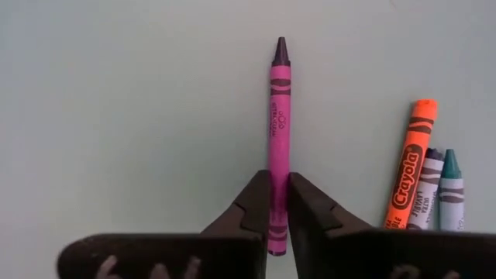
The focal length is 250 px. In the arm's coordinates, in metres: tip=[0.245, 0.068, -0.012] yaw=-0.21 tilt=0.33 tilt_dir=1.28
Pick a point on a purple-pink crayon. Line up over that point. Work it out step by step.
Purple-pink crayon: at (280, 123)
Where the gripper would land: (273, 180)
Error right in the picture ≈ 0.002 m
Error up in the picture ≈ 0.026 m
Picture right, in the arm's axes = (cos(yaw), sin(yaw)) = (cos(-0.21), sin(-0.21)) = (0.978, -0.208)
Picture up, in the arm's axes = (-sin(yaw), cos(yaw)) = (0.208, 0.978)
Move = error right × picture right + error up × picture up = 0.002 × (0.978, -0.208) + 0.026 × (0.208, 0.978) = (0.007, 0.025) m
New position = tip + move = (0.245, 0.068) + (0.007, 0.025) = (0.252, 0.093) m
Distance to move = √(0.007² + 0.025²) = 0.026 m
Lined up to begin with (within 0.02 m)? 0.026 ≥ 0.02, so no
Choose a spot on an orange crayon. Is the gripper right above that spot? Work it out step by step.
Orange crayon: at (409, 174)
Where the gripper would land: (273, 180)
Error right in the picture ≈ 0.061 m
Error up in the picture ≈ 0.004 m
Picture right, in the arm's axes = (cos(yaw), sin(yaw)) = (cos(-0.21), sin(-0.21)) = (0.978, -0.208)
Picture up, in the arm's axes = (-sin(yaw), cos(yaw)) = (0.208, 0.978)
Move = error right × picture right + error up × picture up = 0.061 × (0.978, -0.208) + 0.004 × (0.208, 0.978) = (0.060, -0.009) m
New position = tip + move = (0.245, 0.068) + (0.060, -0.009) = (0.305, 0.059) m
Distance to move = √(0.060² + (-0.009)²) = 0.061 m
Lined up (within 0.02 m)? 0.061 ≥ 0.02, so no
